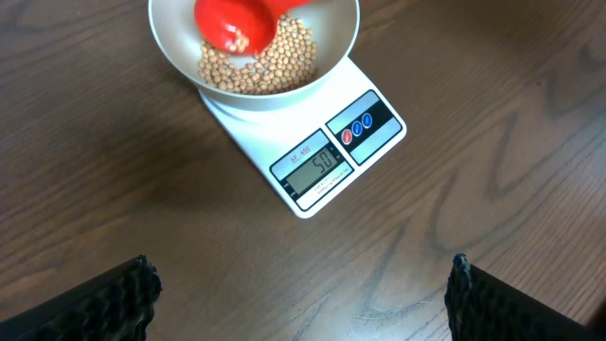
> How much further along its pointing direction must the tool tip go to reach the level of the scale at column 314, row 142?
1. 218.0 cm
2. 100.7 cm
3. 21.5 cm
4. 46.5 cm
3.
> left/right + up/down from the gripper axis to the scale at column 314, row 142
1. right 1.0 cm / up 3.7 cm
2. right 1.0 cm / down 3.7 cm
2.
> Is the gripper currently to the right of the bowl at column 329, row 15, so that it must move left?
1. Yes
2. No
2.
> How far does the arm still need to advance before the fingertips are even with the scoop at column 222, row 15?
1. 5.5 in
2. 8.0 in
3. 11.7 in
2.
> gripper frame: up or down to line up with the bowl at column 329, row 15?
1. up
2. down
1.
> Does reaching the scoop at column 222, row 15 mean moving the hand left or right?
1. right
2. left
2.
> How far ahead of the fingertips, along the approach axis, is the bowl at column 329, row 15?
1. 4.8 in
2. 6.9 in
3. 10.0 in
3.
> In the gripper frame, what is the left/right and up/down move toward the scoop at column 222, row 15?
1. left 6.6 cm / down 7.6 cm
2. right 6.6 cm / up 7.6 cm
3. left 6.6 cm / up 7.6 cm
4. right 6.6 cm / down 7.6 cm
3.
